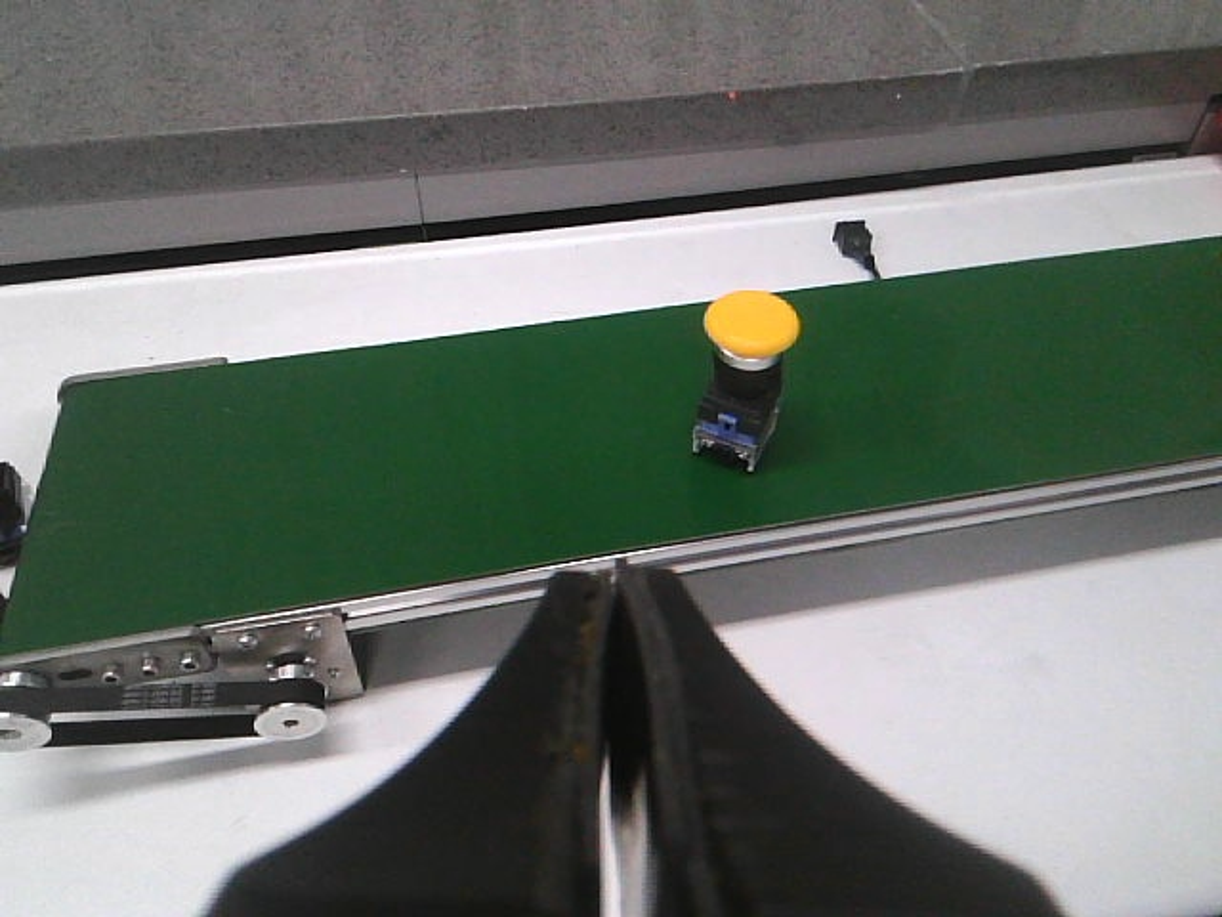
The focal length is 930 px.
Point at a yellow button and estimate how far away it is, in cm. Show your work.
Position in the image: (749, 323)
Edges: (705, 324), (799, 324)
Apparent size = 799 − 705 = 94 px
Physical size ≈ 3.6 cm
Depth = focal length × physical size ÷ apparent size = 930 × 3.6 ÷ 94 = 35.6 cm
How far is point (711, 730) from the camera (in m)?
0.08
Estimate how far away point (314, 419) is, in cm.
43.8
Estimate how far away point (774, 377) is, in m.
0.38
